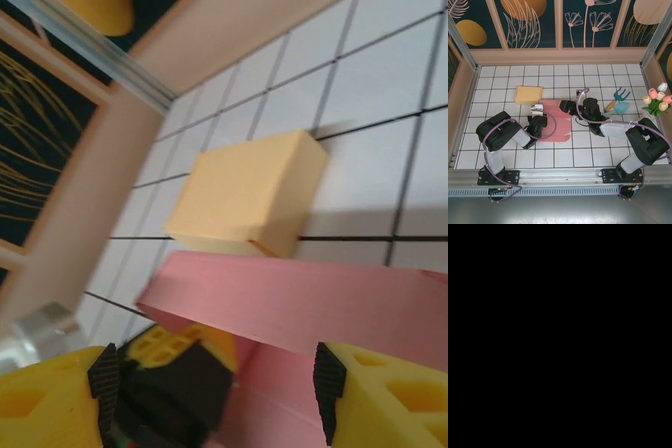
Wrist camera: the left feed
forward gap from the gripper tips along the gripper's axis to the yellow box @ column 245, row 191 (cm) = 22.4
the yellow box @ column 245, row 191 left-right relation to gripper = right
